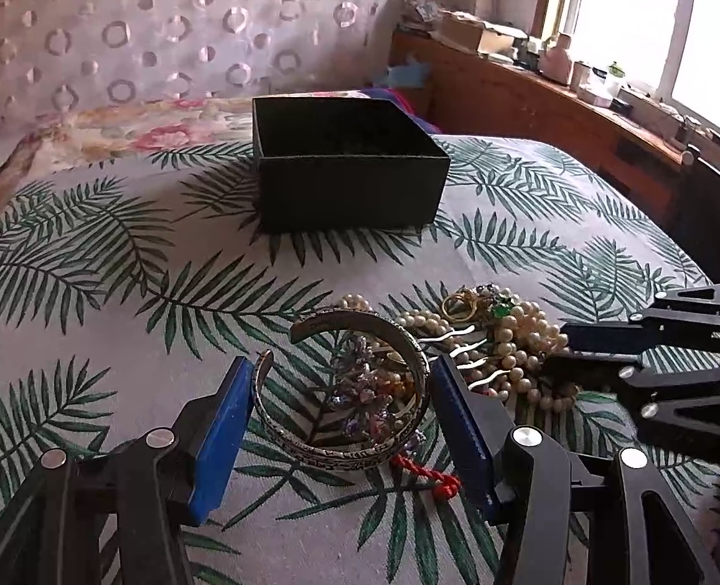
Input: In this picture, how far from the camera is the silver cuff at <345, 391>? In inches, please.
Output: 6.8
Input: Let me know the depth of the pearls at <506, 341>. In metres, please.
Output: 0.193
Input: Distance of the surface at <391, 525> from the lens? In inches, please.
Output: 5.2
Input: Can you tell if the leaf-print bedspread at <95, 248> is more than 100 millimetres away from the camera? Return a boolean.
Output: True
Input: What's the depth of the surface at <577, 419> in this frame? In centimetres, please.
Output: 17.4
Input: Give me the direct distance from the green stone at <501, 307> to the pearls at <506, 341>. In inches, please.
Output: 0.9
